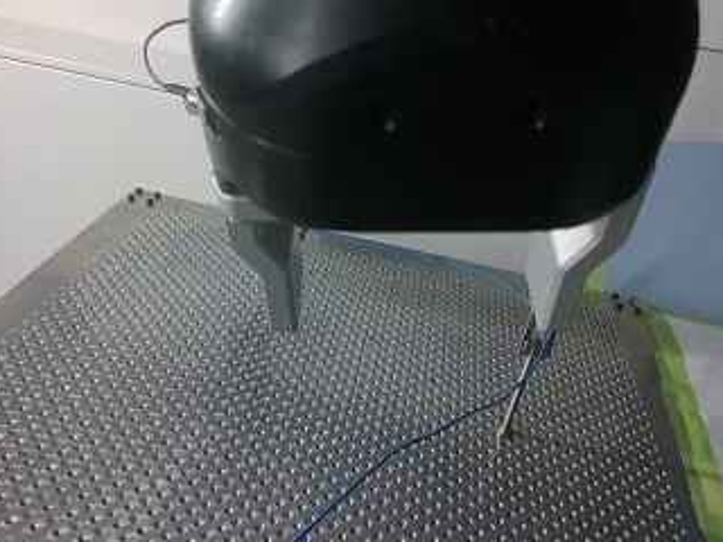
> how far away is the post @ (518,389) from the camera in this shot
[cm]
71.4 centimeters.
> Which is the more distant of point (188,506) and point (599,362)?
Point (599,362).
> Next, the distance between point (256,497) and point (590,497). [cm]
32.9 centimeters.
> Please tell me the depth of point (256,497) as seen from the camera. [cm]
60.3 centimeters.
